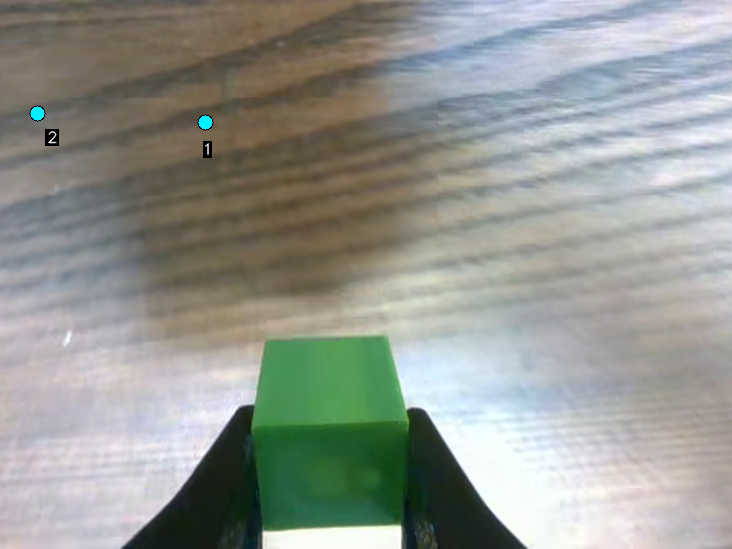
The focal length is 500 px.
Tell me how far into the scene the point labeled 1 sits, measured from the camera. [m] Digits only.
0.124
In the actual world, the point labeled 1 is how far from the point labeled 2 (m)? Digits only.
0.042
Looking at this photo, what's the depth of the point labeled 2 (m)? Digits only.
0.120
